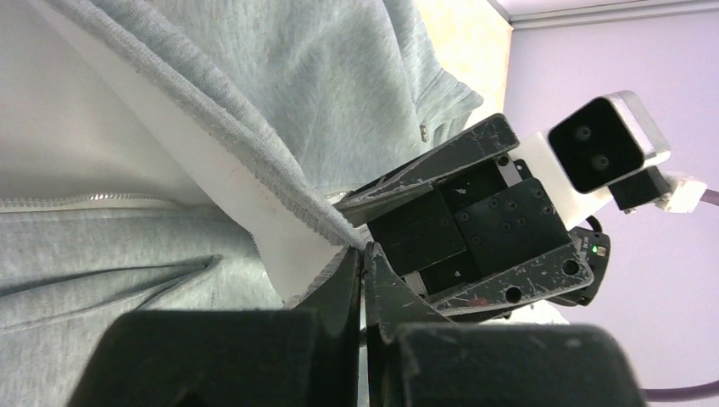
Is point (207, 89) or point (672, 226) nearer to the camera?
point (207, 89)

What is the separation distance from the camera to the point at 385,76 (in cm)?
33.8

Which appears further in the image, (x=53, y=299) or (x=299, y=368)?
(x=53, y=299)

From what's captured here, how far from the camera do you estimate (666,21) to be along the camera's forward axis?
741 millimetres

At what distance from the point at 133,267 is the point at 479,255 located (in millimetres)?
200

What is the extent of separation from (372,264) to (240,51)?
214mm

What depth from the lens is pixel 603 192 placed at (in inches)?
8.18

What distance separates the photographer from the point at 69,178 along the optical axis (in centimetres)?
18.9

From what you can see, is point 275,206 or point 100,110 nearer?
point 275,206

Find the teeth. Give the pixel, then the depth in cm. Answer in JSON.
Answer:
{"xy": [93, 199], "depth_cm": 18.7}

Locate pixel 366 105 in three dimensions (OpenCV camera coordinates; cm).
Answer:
(0.1, -9.7, 36.4)

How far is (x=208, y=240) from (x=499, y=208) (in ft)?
0.61

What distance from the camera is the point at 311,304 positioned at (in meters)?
0.09

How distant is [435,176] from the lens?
0.19 metres

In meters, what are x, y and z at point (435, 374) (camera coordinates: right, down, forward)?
(0.006, 0.014, 0.031)

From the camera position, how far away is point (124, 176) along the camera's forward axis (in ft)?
0.69

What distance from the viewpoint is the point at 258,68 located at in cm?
27.6

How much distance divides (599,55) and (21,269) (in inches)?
39.52
